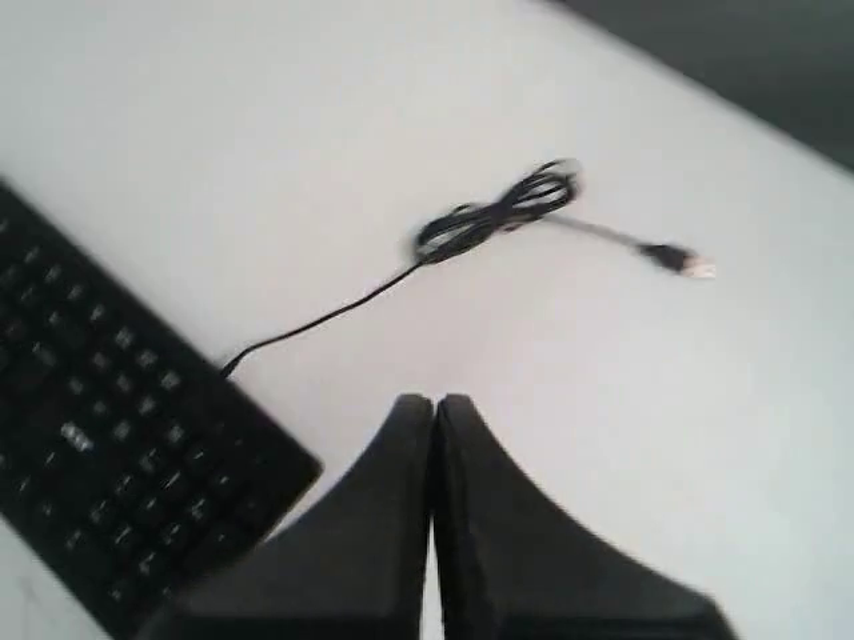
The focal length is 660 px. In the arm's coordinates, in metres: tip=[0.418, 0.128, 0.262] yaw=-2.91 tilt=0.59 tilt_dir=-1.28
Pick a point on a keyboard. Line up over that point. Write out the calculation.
Keyboard: at (147, 474)
Going straight down, the gripper lands at: (435, 459)
Error right in the picture ≈ -0.152 m
Error up in the picture ≈ -0.010 m
Picture right, in the arm's axes = (cos(yaw), sin(yaw)) = (cos(-2.91), sin(-2.91)) = (-0.973, -0.230)
Picture up, in the arm's axes = (-sin(yaw), cos(yaw)) = (0.230, -0.973)
Move = error right · picture right + error up · picture up = -0.152 · (-0.973, -0.230) + (-0.010) · (0.230, -0.973) = (0.146, 0.045) m
New position = tip + move = (0.418, 0.128) + (0.146, 0.045) = (0.564, 0.173) m
Length of the move = √(0.146² + 0.045²) = 0.153 m
Already lined up (within 0.02 m)? 0.153 ≥ 0.02, so no
